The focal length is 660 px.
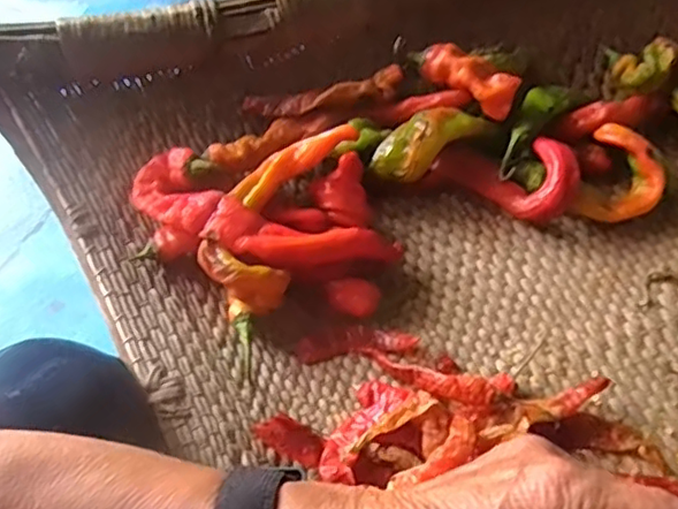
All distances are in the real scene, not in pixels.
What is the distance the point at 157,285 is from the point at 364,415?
6.05 inches

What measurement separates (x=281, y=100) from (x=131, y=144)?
0.110 metres

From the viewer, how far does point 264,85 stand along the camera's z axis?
0.489 m

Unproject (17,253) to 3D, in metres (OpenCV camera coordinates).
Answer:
(-0.450, -0.001, 0.901)

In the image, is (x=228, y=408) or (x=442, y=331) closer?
(x=228, y=408)

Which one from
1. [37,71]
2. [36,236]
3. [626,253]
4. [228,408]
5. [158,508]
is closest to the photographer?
[158,508]

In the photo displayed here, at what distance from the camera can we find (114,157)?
44.8cm

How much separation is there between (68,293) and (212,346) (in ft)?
1.759

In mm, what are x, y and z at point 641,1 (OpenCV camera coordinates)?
(240, -201, 551)

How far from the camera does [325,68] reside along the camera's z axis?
49.9 cm

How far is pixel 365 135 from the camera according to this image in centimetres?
47.2

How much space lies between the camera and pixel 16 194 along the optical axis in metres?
1.085

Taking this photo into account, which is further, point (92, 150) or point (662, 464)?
point (92, 150)

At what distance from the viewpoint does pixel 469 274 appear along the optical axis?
458 mm

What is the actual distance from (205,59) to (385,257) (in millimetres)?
187

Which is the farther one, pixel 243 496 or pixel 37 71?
pixel 37 71

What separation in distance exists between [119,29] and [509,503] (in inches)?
14.64

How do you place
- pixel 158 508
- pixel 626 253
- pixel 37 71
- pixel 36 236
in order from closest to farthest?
1. pixel 158 508
2. pixel 37 71
3. pixel 626 253
4. pixel 36 236

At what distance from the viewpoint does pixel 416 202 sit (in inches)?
19.31

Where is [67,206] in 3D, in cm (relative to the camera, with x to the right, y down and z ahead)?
(-17.9, -3.1, 42.5)

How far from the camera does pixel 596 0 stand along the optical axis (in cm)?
54.0

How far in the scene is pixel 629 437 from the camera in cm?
39.6

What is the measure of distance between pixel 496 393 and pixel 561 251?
0.454ft
